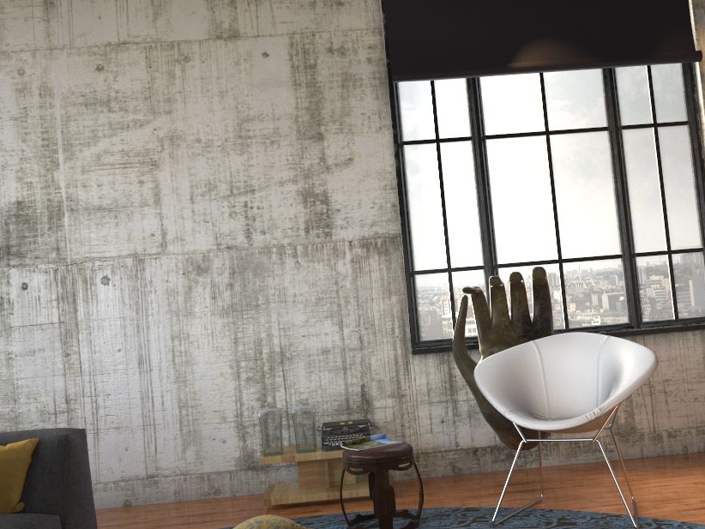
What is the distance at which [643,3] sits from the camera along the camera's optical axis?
20.0ft

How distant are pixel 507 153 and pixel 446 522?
9.86 ft

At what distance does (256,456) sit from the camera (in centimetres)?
571

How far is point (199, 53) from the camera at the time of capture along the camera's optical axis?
597cm

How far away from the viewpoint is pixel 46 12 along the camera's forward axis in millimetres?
5958

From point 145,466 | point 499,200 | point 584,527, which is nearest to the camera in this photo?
point 584,527

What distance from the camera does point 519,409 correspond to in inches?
171

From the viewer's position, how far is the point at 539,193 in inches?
239

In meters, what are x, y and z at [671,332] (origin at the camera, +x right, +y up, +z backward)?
(2.47, -0.52, -5.84)

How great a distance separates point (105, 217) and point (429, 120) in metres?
2.63

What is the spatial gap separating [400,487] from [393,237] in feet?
6.13

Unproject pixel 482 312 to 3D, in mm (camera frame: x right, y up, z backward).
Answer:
(937, -346, -5460)

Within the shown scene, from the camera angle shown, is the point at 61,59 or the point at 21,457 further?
the point at 61,59

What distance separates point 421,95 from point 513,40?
32.9 inches

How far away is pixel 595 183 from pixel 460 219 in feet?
3.74

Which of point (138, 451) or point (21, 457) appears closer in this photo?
point (21, 457)

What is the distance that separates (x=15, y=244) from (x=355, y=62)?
295cm

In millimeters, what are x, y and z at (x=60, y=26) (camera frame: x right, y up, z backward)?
(-2257, 1843, -5954)

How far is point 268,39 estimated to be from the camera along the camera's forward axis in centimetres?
599

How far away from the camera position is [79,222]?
5.82 metres

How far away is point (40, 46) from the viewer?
234 inches

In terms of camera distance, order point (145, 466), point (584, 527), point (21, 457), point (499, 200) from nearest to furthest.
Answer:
1. point (21, 457)
2. point (584, 527)
3. point (145, 466)
4. point (499, 200)
